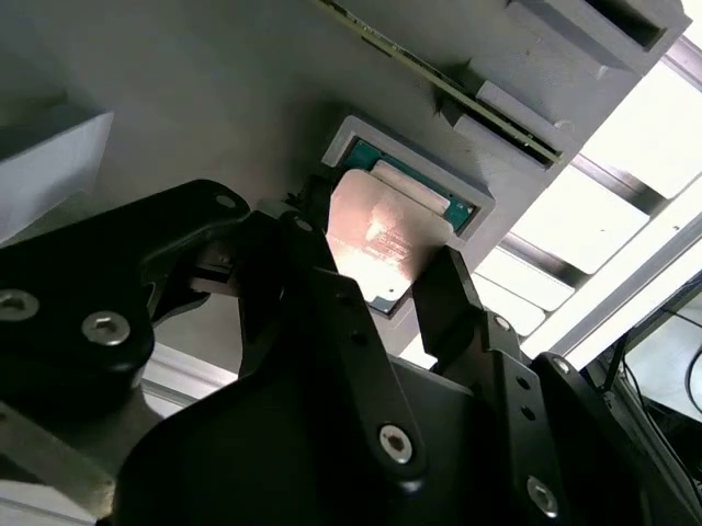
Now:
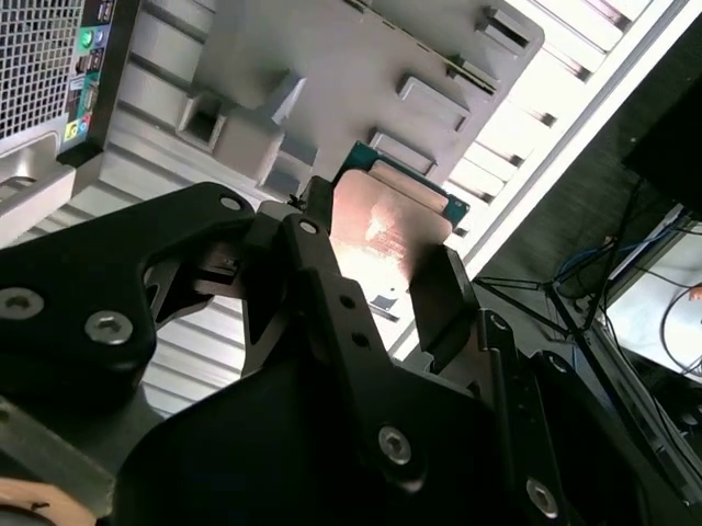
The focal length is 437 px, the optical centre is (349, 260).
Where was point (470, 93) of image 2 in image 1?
[490, 150]
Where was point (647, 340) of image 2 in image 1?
[670, 388]
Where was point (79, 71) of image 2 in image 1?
out of view
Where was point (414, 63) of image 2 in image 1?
[359, 78]
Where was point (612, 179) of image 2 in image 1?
hidden
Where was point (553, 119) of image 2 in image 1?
[664, 203]
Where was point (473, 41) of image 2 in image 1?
[503, 27]
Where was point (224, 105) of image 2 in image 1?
out of view
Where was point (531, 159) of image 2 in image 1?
[608, 276]
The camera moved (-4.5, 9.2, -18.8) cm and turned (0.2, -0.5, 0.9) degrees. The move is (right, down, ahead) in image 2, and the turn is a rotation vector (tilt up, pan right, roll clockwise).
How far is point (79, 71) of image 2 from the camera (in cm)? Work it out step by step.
Match in image 1: out of view, so can't triangulate
Depth by eye ~ 29.4 cm
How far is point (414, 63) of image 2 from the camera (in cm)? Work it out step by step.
Match in image 1: (359, 78)
Lens distortion: small
Corrected for the turn = (359, 78) rotated by (-0.2, 0.5, -0.9) degrees = (360, 80)
Shift in x = 360 - 414 = -54 px
Pixels from centre = 360 - 349 = 11 px
Depth = (focal length * move right - pixels from centre * move ahead) / shift = (437 * (-4.5) - 11 * (-18.8)) / (-54) = (-1966.5 - (-206.8)) / (-54) = -1759.7 / (-54) = 32.6 cm
